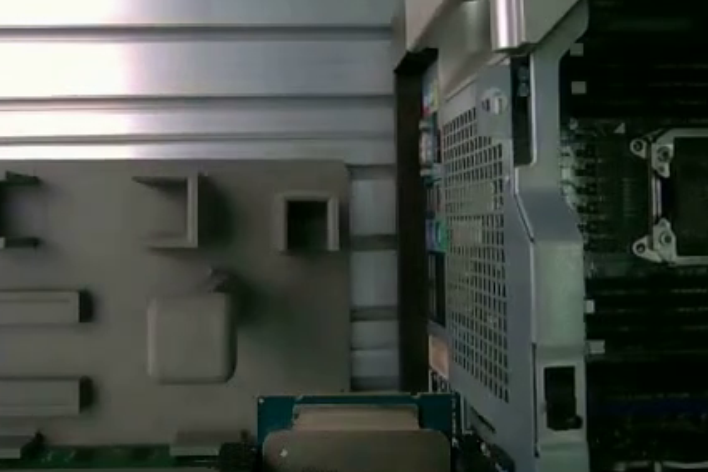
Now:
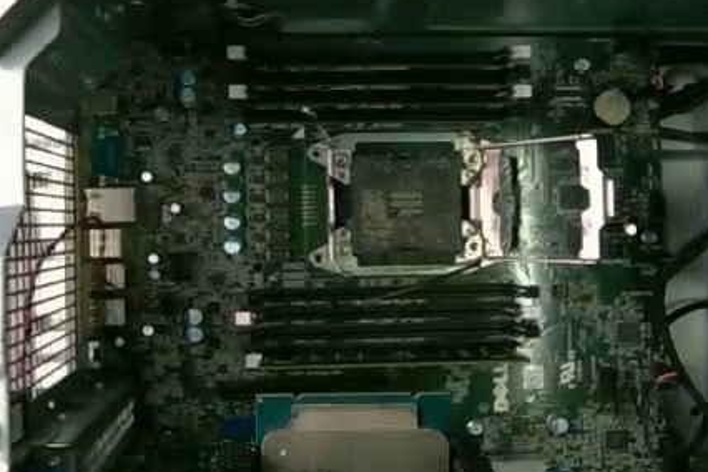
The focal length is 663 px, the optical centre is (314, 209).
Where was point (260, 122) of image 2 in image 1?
[586, 117]
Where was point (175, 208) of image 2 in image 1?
hidden
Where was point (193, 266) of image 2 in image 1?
hidden
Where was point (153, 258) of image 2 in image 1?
hidden
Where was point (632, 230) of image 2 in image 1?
out of view
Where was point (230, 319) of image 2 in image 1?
hidden
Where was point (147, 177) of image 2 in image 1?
hidden
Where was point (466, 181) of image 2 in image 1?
out of view
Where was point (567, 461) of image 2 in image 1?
out of view
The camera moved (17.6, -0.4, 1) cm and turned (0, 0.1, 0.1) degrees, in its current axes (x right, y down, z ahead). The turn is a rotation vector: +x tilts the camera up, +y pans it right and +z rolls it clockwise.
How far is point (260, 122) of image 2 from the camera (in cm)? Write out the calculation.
Match in image 1: (586, 117)
Lens distortion: small
Corrected for the turn = (586, 117) rotated by (0, -0.1, -0.1) degrees = (584, 117)
Shift in x = 584 - 260 = 324 px
Pixels from centre = 584 - 314 = 270 px
Depth = (focal length * move right - pixels from centre * move ahead) / shift = (663 * 17.6 - 270 * 1) / 324 = (11668.8 - 270) / 324 = 11398.8 / 324 = 35.2 cm
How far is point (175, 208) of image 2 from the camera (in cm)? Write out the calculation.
Match in image 1: hidden, so can't triangulate
Estimated depth: about 34.4 cm
